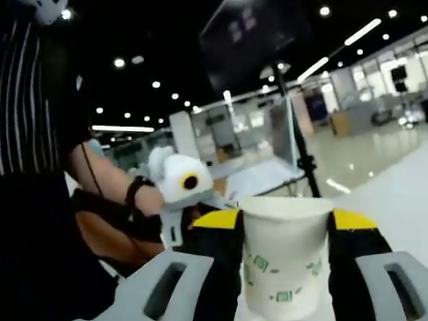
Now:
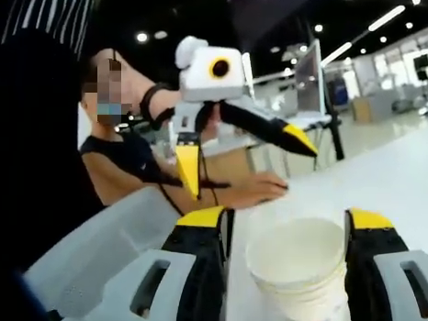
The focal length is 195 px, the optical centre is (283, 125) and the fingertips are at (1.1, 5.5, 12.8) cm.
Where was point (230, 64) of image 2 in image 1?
[199, 176]
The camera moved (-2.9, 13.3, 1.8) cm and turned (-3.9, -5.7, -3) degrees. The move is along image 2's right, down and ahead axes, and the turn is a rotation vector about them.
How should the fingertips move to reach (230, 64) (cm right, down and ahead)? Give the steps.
Match in image 1: (199, 176)
Lens distortion: too large to triangulate
Depth ≈ 21.6 cm
Right of the camera ≈ -6.2 cm
Down from the camera ≈ -7.1 cm
Offset = (right, down, depth) - fingertips = (-6.2, -7.1, 21.6) - (1.1, 5.5, 12.8) = (-7.3, -12.6, 8.8) cm
Would the fingertips close on that exact spot? no
